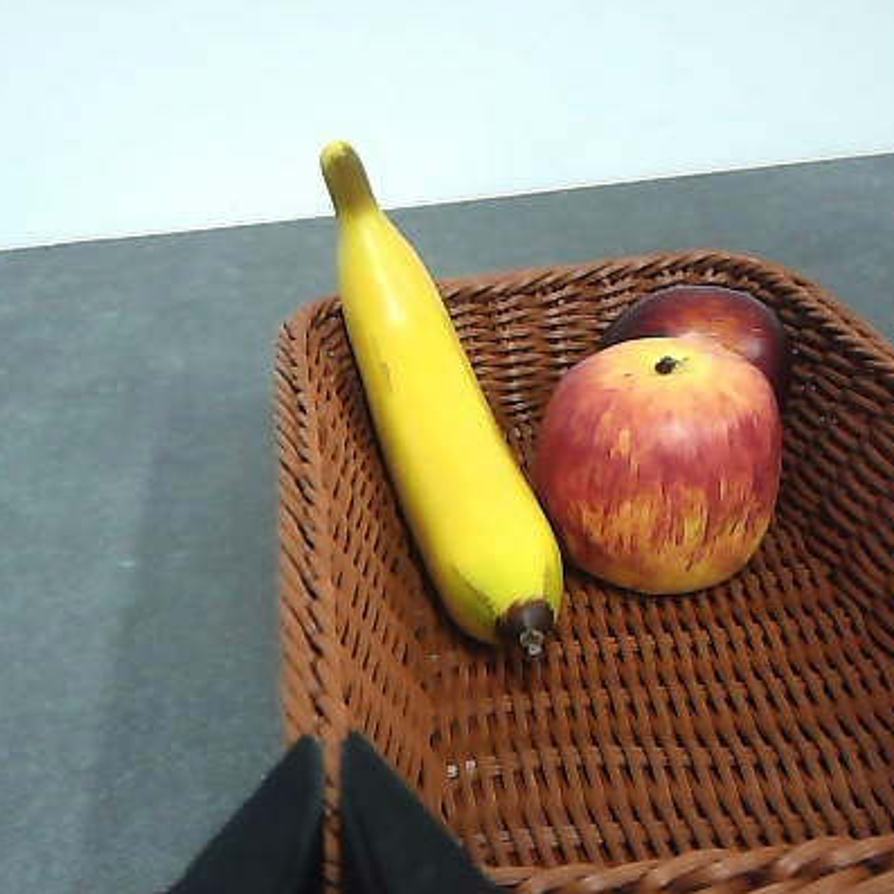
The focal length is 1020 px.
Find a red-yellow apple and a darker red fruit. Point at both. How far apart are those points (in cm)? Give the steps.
Red-yellow apple: at (658, 462), depth ~ 28.0 cm
Darker red fruit: at (705, 320), depth ~ 33.1 cm
Difference across the image ~ 5.8 cm
Depth difference = 33.1 - 28.0 = 5.1 cm
Total distance = sqrt(difference across the image**2 + depth difference**2) = sqrt(5.8**2 + 5.1**2) = 7.7 cm
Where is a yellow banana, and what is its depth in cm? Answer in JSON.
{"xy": [449, 428], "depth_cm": 32.1}
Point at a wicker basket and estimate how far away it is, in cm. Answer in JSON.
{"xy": [856, 854], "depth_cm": 17.5}
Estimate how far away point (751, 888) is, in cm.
17.6
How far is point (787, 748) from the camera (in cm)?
26.0
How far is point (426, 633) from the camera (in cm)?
30.6
